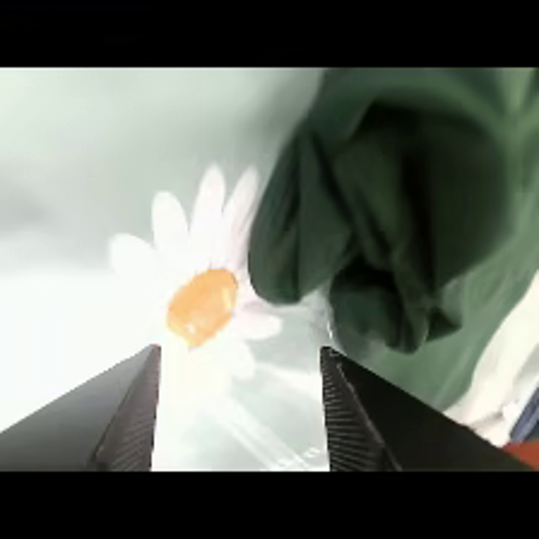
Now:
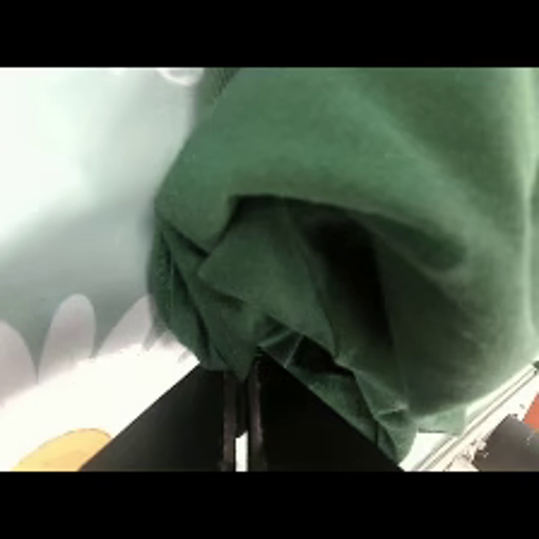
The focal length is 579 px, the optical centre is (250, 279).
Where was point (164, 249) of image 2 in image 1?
[296, 153]
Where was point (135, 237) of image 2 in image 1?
[282, 141]
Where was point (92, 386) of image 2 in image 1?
[235, 244]
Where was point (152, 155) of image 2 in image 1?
[302, 89]
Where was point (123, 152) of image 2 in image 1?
[290, 82]
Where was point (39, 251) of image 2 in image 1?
[239, 129]
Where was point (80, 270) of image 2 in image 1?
[252, 152]
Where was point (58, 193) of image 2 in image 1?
[257, 95]
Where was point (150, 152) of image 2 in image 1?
[301, 87]
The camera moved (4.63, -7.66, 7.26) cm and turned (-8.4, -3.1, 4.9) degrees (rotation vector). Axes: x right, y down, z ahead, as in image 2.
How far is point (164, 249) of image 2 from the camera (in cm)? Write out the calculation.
In image 1: (296, 153)
Lens distortion: small
With the camera's turn undone = (296, 153) rotated by (8.4, 3.1, -4.9) degrees = (315, 54)
Shift in y = 54 − 249 = -195 px
Pixels from centre = 54 − 279 = -225 px
Depth = (focal length × move down − pixels from centre × move ahead) / shift = (579 × (-7.66) − (-225) × 7.26) / (-195) = (-4435.14 − (-1633.5)) / (-195) = -2801.64 / (-195) = 14.4 cm
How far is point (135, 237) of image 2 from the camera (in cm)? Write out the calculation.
In image 1: (282, 141)
Lens distortion: small
With the camera's turn undone = (282, 141) rotated by (8.4, 3.1, -4.9) degrees = (300, 43)
Shift in y = 43 − 237 = -194 px
Pixels from centre = 43 − 279 = -236 px
Depth = (focal length × move down − pixels from centre × move ahead) / shift = (579 × (-7.66) − (-236) × 7.26) / (-194) = (-4435.14 − (-1713.36)) / (-194) = -2721.78 / (-194) = 14.0 cm
